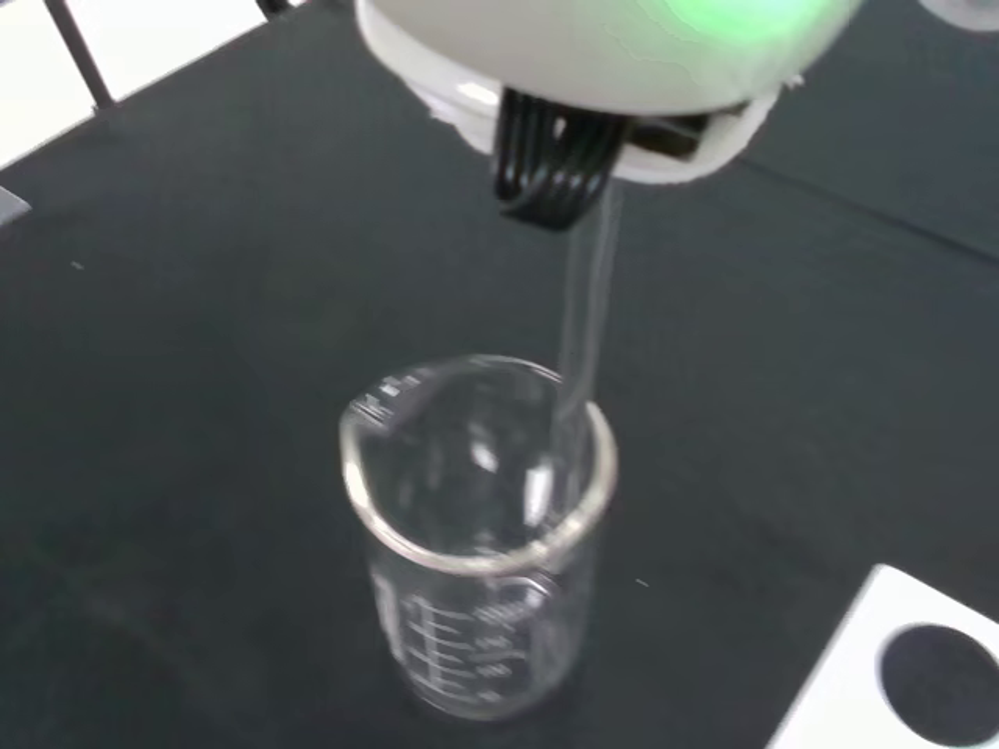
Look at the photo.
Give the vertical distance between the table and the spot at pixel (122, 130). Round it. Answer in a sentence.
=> The spot at pixel (122, 130) is 0 centimetres above the table.
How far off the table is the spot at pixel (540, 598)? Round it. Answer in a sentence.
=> Relative to the table, the height of the spot at pixel (540, 598) is 7 centimetres.
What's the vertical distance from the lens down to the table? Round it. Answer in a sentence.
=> The lens's height over the table is 29 centimetres.
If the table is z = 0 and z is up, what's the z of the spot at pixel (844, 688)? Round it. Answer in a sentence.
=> The spot at pixel (844, 688) is 8 centimetres above the table.
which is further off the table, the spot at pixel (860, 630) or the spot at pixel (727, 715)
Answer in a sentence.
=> Of the spot at pixel (860, 630) and the spot at pixel (727, 715), the spot at pixel (860, 630) is higher.
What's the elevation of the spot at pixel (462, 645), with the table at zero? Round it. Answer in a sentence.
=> Relative to the table, the height of the spot at pixel (462, 645) is 5 centimetres.
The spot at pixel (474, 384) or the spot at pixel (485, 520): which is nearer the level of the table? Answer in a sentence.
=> The one that's lower is the spot at pixel (485, 520).
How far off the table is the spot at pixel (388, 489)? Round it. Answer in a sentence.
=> Measured up from the table, the spot at pixel (388, 489) is at 7 centimetres.
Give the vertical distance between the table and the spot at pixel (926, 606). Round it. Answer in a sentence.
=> The spot at pixel (926, 606) is 8 centimetres above the table.
